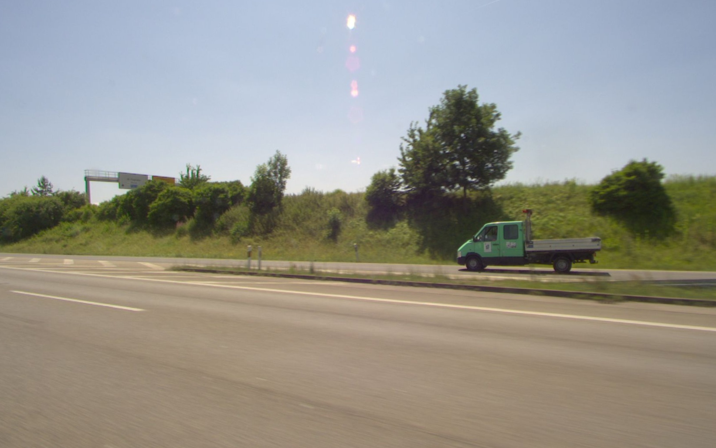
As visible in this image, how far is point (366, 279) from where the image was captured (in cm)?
1382

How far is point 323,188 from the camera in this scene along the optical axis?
38.5 m

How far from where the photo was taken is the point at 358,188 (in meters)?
36.6

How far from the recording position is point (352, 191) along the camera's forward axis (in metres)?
37.0

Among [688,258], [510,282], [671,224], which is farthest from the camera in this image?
[671,224]

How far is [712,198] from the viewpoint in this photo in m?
23.5

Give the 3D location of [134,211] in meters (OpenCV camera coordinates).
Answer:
(-25.81, -1.38, 49.53)

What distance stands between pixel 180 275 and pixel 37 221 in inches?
1981

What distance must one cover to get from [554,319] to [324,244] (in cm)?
2427

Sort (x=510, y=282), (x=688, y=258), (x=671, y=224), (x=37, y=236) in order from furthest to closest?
1. (x=37, y=236)
2. (x=671, y=224)
3. (x=688, y=258)
4. (x=510, y=282)

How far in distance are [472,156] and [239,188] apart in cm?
2458

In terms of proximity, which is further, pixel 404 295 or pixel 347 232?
pixel 347 232

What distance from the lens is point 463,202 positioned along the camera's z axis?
31.0m

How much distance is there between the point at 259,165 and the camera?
128 feet

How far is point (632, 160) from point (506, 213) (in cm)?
755

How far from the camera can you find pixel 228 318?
25.4ft

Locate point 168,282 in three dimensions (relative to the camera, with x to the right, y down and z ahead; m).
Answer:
(-6.15, 1.82, 13.87)

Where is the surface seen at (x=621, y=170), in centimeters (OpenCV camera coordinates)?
(1526, -295, 2479)

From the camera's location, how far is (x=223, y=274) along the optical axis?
53.8 ft

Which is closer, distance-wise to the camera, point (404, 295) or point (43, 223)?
point (404, 295)

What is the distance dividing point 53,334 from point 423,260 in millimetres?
19963

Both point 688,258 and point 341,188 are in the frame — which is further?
point 341,188

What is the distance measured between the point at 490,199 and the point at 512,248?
13.1 meters
